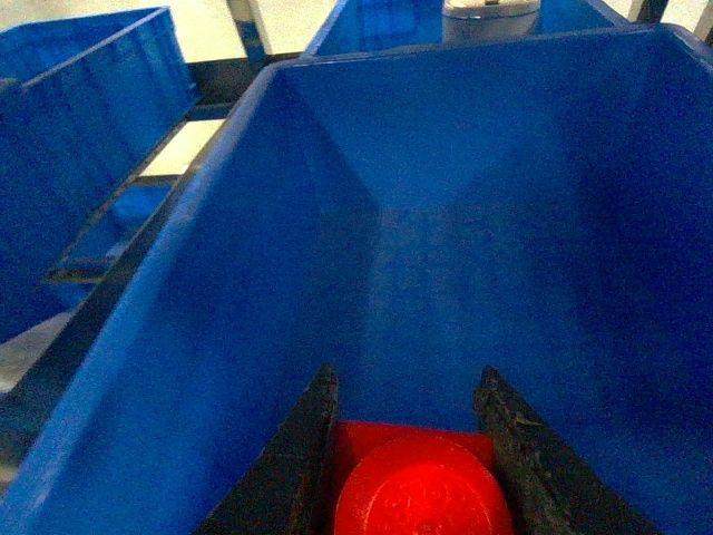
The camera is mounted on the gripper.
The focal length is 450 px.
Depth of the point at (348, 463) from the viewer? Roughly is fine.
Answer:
Approximately 3 in.
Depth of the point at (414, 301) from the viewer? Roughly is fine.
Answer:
Approximately 16 in.
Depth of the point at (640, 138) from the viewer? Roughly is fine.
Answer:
Approximately 16 in.
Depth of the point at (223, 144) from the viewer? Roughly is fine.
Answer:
Approximately 12 in.
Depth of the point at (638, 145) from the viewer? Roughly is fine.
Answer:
Approximately 16 in.
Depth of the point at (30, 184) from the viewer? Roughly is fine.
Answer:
Approximately 20 in.
